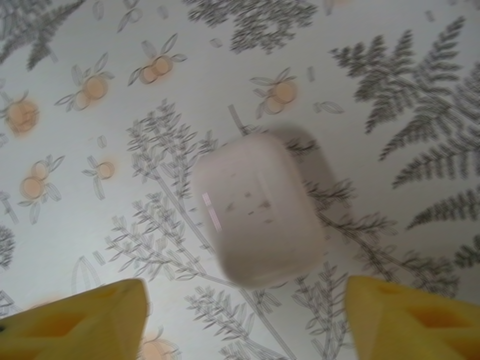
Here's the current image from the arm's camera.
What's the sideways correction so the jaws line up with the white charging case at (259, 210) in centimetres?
right: 0.5
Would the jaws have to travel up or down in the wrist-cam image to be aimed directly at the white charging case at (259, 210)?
up
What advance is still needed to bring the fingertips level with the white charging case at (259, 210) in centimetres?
2.5
